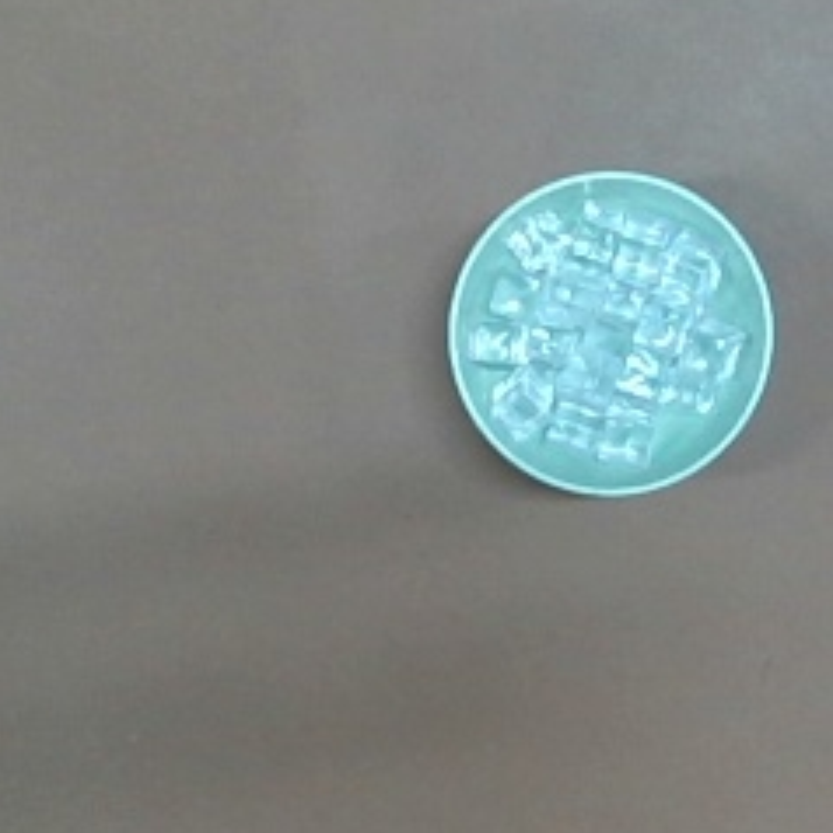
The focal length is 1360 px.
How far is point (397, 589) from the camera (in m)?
0.64
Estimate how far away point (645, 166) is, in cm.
60.3
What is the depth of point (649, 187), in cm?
56.5
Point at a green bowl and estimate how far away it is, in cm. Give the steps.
Pixel: (610, 337)
Edges: (464, 408), (758, 261)
Span in pixels = √((758 - 464)² + (408 - 261)²) = 329 px
Physical span ≈ 13.8 cm
Distance = focal length · physical span / span in pixels = 1360 · 13.8 / 329 = 57.0 cm
